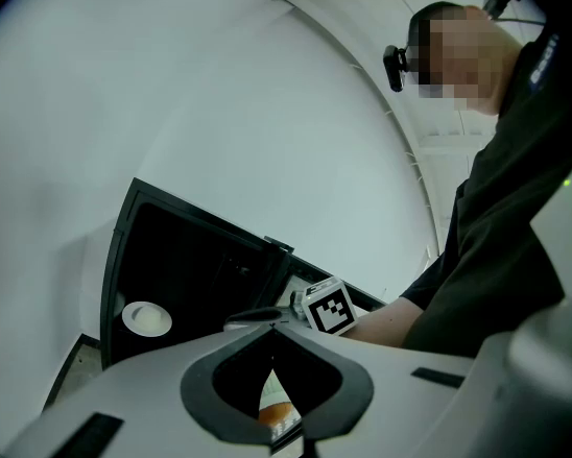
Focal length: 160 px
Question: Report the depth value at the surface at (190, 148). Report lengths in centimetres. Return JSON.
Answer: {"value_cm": 62.8}

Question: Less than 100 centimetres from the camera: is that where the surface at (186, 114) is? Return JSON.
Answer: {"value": true}

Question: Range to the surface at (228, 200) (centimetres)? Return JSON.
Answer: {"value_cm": 75.0}

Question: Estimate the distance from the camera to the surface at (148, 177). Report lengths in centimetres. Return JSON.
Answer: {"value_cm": 54.6}

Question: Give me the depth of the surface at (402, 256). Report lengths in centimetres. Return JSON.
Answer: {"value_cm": 181.4}

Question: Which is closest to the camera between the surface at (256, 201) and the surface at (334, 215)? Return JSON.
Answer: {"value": "surface at (256, 201)"}

